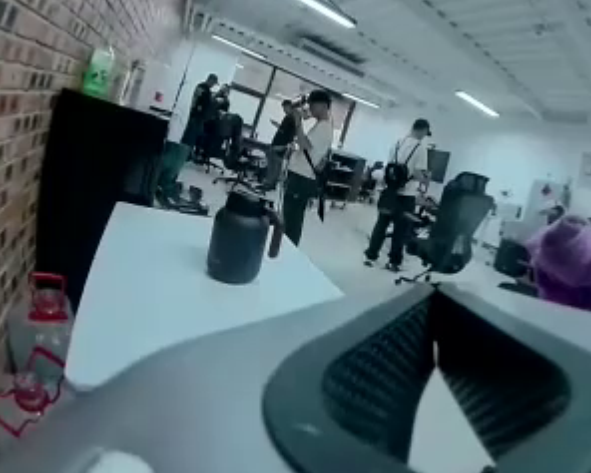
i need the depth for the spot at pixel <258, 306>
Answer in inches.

29.0in

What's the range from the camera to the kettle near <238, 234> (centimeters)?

76.5cm

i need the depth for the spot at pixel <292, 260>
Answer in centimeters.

101.9cm

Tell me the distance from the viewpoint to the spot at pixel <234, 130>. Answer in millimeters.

4718mm

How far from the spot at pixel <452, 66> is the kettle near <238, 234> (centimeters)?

434.1cm

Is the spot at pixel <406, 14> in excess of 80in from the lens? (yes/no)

Yes

